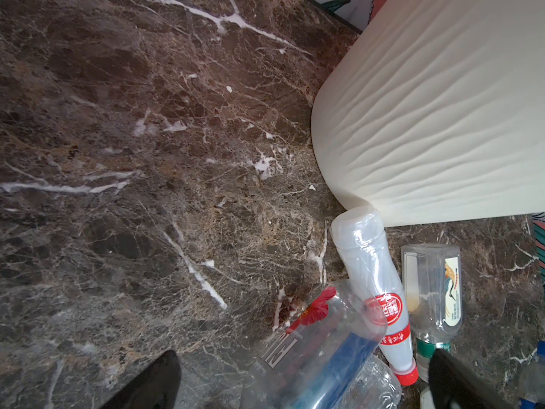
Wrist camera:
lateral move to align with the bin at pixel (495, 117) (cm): right: 12
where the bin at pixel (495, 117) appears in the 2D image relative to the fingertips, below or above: above
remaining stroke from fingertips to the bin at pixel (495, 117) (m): 0.10
